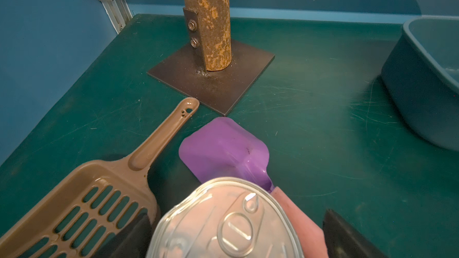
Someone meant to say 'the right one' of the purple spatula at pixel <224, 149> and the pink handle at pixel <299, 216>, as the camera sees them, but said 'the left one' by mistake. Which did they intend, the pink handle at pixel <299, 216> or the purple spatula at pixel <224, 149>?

The pink handle.

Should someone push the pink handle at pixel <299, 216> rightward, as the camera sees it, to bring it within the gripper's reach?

No.

